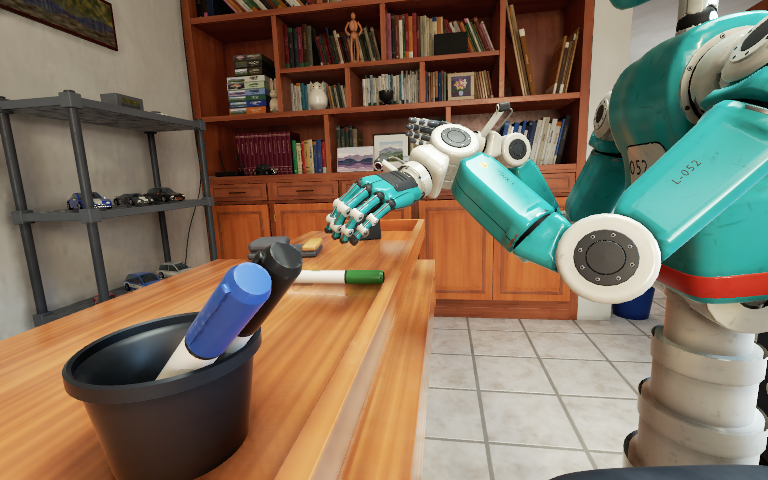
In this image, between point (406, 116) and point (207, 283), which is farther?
point (406, 116)

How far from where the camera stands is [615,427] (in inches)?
54.70

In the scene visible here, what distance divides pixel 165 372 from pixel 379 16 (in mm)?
2728

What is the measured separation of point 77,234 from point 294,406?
2.064 metres

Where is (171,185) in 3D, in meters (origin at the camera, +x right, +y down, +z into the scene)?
(-1.344, -0.345, 2.352)

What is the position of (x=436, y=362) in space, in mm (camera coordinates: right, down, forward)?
(270, 631, 1915)

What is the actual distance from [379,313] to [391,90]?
2282 mm

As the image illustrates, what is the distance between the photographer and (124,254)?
200.4cm

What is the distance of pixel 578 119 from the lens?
7.185 ft

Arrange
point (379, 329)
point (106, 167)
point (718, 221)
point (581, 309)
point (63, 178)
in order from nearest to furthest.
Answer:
point (379, 329)
point (718, 221)
point (63, 178)
point (106, 167)
point (581, 309)

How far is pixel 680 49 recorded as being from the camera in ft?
1.254

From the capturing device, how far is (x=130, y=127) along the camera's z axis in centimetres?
192.3

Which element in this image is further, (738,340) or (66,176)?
(66,176)

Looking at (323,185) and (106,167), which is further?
(323,185)

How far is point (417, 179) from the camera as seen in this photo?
404 mm

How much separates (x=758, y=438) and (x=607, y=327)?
204.8 centimetres

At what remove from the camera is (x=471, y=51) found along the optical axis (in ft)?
7.594

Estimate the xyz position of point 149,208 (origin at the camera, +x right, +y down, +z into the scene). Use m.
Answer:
(-1.062, -0.143, 1.684)

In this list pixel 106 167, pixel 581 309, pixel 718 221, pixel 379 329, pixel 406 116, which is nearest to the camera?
pixel 379 329

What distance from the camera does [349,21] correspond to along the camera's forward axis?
2.494 metres

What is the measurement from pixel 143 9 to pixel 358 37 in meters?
1.251

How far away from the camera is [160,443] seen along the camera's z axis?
6.34 inches

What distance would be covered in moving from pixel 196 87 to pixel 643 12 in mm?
4093
